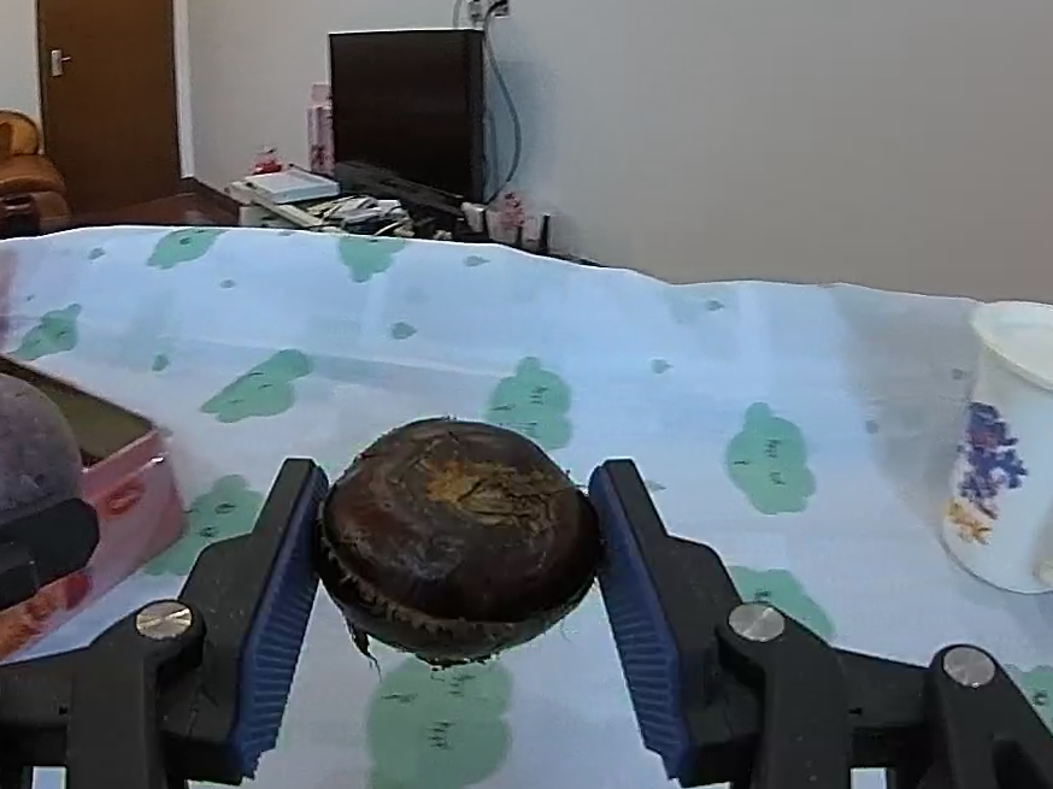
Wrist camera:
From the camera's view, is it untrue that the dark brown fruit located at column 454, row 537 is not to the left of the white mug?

yes

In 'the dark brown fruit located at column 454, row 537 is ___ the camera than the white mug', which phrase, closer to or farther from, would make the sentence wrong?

farther from

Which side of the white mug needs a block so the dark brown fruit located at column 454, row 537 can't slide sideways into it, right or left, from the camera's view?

left

